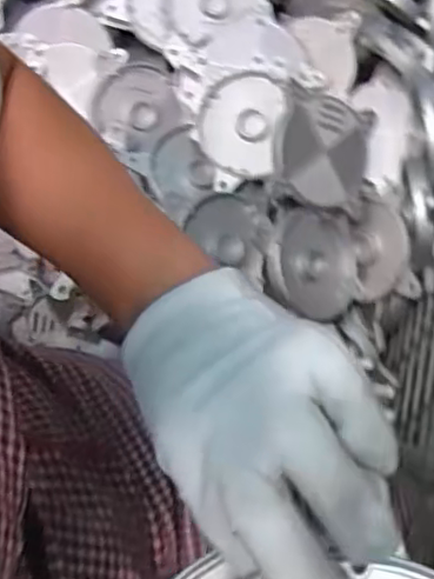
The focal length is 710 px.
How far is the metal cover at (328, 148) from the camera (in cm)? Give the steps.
Opposite edges: (322, 93), (322, 208)
Actual size: about 14.6 cm
Apparent size = 208 - 93 = 115 px
Depth = focal length * actual size / apparent size = 710 * 14.6 / 115 = 90.1 cm
